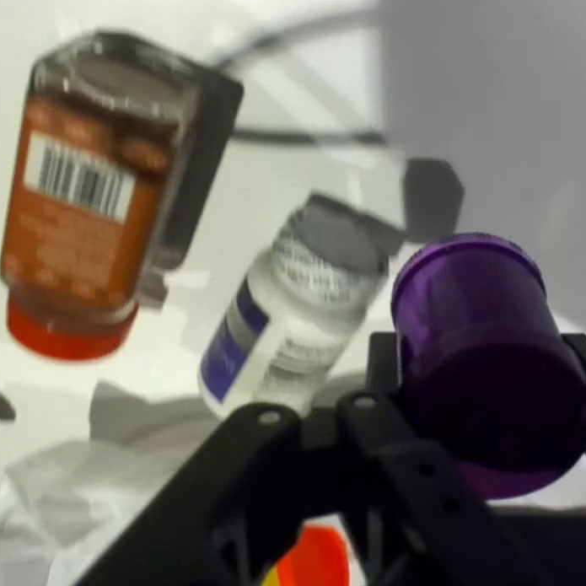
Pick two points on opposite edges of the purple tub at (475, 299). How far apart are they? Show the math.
Physical span ≈ 6.9 cm
Edge pixels: (428, 246), (536, 490)
Span in the image = √((536 − 428)² + (490 − 246)²) = 267 px
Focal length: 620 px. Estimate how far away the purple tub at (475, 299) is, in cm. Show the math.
Distance from the camera = focal length × physical span ÷ span in the image = 620 × 6.9 ÷ 267 = 16.0 cm
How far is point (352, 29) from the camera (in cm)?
19.4
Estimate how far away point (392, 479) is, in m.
0.093
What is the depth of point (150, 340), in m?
0.273
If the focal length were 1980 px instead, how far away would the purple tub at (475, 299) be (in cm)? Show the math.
Distance from the camera = focal length × physical span ÷ span in the image = 1980 × 6.9 ÷ 267 = 51.2 cm
